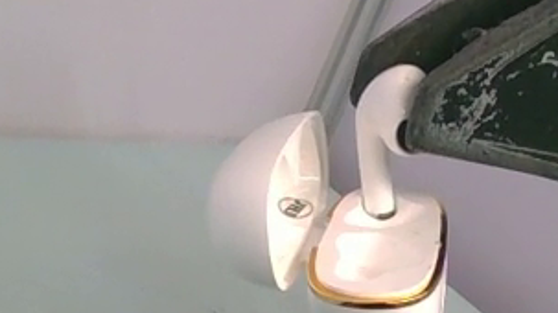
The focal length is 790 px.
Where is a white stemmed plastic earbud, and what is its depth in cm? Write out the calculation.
Pixel: (374, 260)
Endpoints: (239, 267), (446, 235)
Apparent size = √((446 − 239)² + (267 − 235)²) = 209 px
Real size ≈ 3.6 cm
Depth = focal length × real size ÷ apparent size = 790 × 3.6 ÷ 209 = 13.6 cm
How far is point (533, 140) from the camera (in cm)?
15.1
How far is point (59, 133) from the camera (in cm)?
69.9
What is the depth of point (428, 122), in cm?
13.9
